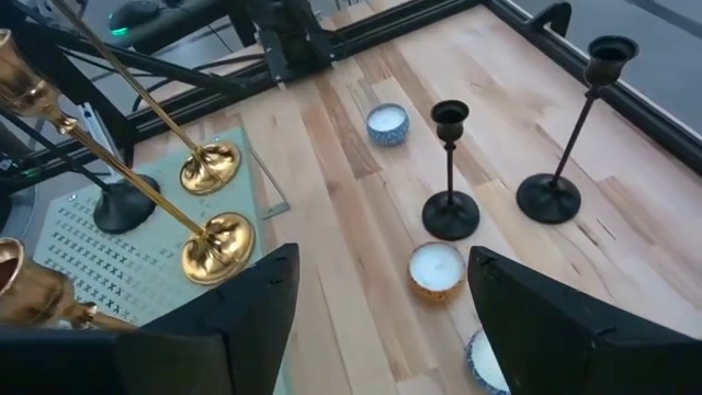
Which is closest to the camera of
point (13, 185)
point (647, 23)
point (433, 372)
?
point (433, 372)

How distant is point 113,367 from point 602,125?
0.563m

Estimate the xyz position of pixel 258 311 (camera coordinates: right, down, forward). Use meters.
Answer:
(-0.019, 0.022, 0.071)

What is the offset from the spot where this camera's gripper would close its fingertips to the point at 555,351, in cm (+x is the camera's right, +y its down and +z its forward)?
(2.8, 1.0, -4.2)

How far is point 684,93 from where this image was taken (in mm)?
1410

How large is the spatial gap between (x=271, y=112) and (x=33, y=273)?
0.542 m

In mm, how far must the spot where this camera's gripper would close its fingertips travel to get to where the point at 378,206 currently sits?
361

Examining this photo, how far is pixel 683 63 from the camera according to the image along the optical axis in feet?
4.886

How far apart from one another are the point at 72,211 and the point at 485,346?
43.6 centimetres

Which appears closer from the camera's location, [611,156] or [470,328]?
[470,328]

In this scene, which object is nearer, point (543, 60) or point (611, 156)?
point (611, 156)

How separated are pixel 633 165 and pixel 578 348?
18.50 inches

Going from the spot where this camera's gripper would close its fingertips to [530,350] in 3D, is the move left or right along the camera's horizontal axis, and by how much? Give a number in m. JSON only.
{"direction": "right", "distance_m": 0.027}

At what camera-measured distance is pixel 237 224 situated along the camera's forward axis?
299mm

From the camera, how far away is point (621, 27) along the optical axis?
5.586ft

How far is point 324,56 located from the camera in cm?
65.4

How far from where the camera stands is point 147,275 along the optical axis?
30.4 cm

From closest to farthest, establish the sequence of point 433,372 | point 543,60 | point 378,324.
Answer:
point 433,372
point 378,324
point 543,60

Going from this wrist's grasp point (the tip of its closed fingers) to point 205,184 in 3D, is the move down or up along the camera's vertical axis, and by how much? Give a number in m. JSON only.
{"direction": "up", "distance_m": 0.032}

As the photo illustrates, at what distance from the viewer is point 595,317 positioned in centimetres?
6.3

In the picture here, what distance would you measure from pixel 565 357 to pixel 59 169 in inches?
34.38

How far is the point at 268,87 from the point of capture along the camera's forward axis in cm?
67.9

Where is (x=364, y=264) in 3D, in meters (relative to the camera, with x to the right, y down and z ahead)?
(0.015, 0.079, 0.428)

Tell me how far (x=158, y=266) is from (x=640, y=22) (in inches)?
88.94

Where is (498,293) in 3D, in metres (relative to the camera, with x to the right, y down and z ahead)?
(0.036, 0.023, 0.086)

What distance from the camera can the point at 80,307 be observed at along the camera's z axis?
0.147 metres

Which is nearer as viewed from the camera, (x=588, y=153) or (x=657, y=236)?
(x=657, y=236)
